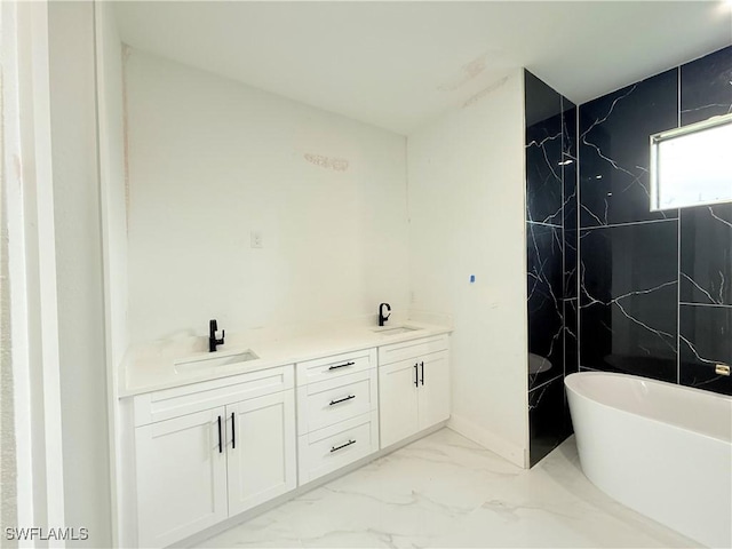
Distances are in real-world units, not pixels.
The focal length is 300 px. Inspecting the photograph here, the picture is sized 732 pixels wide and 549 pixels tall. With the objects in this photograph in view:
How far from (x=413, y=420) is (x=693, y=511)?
1478 mm

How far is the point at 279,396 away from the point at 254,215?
123 cm

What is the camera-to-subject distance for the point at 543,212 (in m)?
2.14

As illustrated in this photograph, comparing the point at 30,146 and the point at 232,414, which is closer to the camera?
the point at 30,146

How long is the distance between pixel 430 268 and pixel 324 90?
1.65m

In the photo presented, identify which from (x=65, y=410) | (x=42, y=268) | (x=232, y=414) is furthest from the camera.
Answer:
(x=232, y=414)

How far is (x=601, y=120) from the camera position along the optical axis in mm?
2350

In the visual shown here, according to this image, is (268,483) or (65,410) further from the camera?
(268,483)

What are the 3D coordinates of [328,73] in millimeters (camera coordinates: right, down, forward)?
(-248, -1340, 2012)

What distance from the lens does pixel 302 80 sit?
6.82ft

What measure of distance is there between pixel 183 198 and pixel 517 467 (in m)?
2.81

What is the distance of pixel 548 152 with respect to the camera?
2176 mm

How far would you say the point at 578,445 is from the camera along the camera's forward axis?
1.98 meters

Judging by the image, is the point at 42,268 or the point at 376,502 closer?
the point at 42,268

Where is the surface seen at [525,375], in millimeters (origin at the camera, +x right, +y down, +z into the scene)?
(1070, 679, 2021)

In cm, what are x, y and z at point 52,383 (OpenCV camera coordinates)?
(-41, 14, 39)

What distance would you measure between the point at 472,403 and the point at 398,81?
8.05 feet

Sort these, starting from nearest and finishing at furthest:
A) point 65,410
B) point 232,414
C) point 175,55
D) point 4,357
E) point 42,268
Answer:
point 4,357 < point 42,268 < point 65,410 < point 232,414 < point 175,55

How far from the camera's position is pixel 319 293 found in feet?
8.05

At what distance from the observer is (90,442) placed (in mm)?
1109

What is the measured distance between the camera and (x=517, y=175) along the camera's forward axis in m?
2.02

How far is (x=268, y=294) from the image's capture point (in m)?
2.20

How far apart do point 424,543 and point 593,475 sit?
1180 millimetres
